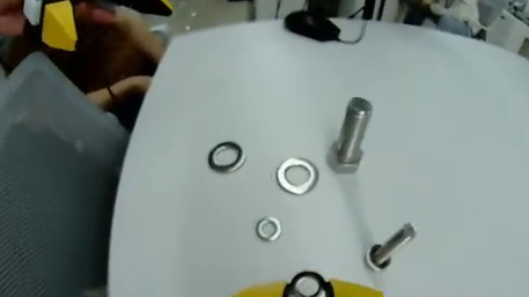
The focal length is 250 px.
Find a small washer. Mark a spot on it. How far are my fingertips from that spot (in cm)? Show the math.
Where the fingertips would meet: pixel (307, 286), depth ≈ 12.5 cm
Small washer: pixel (294, 163), depth ≈ 22.2 cm
Ahead = object depth − fingertip depth = 22.2 − 12.5 = 9.7 cm
Right of the fingertips ≈ -0.9 cm
Down from the fingertips ≈ -7.2 cm
Straight-line distance = √(ahead² + right² + down²) = √(9.7² + (-0.9)² + (-7.2)²) = 12.1 cm
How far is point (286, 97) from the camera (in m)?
0.28
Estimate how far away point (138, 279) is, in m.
0.15
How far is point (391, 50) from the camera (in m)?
0.38
